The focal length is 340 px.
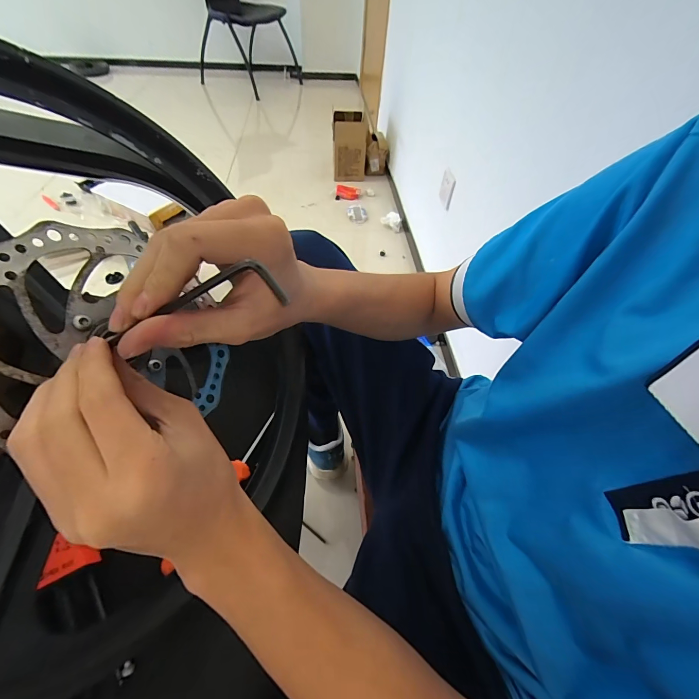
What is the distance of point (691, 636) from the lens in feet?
0.577

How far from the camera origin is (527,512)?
0.295m

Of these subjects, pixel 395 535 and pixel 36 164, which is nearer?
pixel 36 164

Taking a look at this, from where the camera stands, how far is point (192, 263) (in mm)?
152

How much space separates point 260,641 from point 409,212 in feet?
4.282

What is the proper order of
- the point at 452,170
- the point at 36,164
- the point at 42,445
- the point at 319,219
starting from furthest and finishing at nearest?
the point at 319,219 > the point at 452,170 > the point at 36,164 > the point at 42,445

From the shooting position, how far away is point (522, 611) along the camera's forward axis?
30.1cm

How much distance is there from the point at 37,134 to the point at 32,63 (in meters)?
0.093

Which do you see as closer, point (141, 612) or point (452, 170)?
point (141, 612)

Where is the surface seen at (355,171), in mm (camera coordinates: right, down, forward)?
(29, -871, 1649)

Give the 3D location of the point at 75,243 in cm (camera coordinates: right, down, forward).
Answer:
(-16.5, -6.4, 20.3)

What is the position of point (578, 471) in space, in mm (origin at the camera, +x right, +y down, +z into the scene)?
(171, 91, 252)

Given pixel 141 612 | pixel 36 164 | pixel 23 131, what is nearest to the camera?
pixel 141 612

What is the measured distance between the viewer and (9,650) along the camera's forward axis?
0.197 meters

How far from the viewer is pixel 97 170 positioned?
1.073ft

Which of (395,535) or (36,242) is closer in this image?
(36,242)

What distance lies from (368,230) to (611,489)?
128.6 cm

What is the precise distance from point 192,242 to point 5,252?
0.118m

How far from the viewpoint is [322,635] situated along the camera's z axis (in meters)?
0.199

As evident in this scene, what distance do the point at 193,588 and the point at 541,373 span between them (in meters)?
0.274

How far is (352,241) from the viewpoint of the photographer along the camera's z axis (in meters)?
1.325

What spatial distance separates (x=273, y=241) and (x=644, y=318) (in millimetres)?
220

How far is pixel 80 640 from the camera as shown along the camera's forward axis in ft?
0.721
